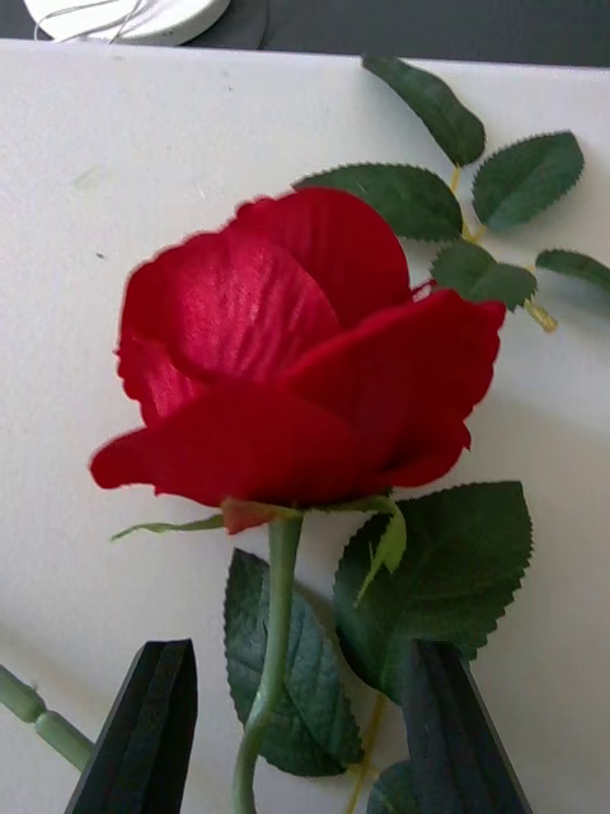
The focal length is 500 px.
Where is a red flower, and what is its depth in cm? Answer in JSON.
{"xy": [298, 355], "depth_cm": 8.8}
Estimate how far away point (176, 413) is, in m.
0.09
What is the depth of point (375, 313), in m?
0.10
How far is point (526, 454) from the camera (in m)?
0.15
